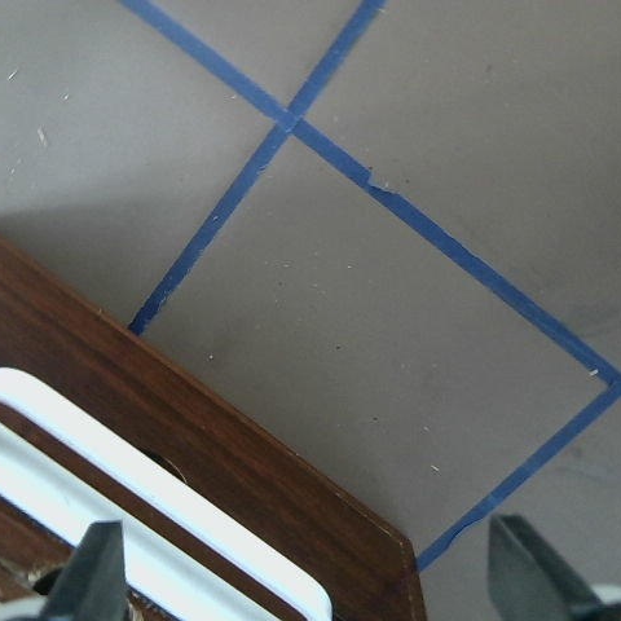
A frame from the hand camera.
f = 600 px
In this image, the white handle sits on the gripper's left.
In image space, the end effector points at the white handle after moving up.
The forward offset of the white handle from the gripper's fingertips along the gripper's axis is 0.051 m.
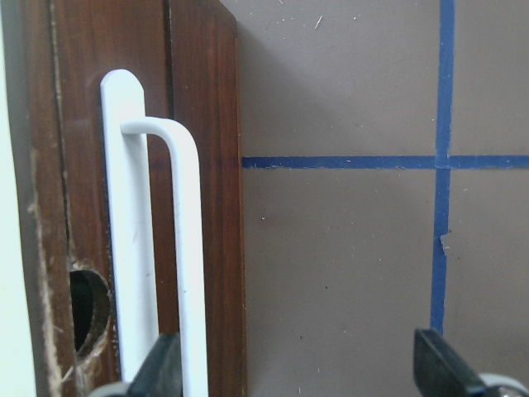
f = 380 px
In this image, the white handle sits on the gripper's left.
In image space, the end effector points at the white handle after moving up.
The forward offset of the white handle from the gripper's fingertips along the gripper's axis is 0.013 m.
